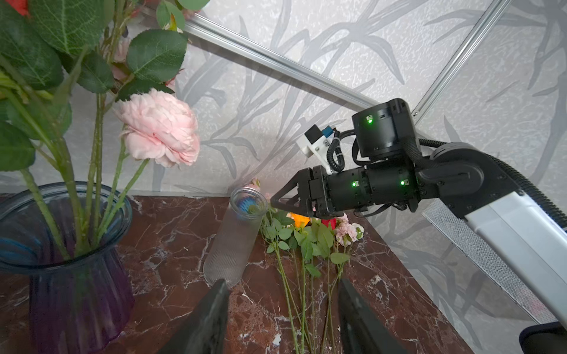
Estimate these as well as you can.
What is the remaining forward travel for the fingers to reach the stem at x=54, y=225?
4.1 inches.

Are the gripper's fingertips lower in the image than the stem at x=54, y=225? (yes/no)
Yes.

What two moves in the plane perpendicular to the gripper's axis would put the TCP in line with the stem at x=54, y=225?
Left by 9.2 inches; down by 1.9 inches.

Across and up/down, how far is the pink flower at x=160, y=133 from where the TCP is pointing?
Left by 4.2 inches; up by 1.6 inches.

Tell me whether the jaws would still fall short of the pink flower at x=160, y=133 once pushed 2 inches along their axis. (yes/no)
Yes.

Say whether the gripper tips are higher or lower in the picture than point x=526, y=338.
Higher.

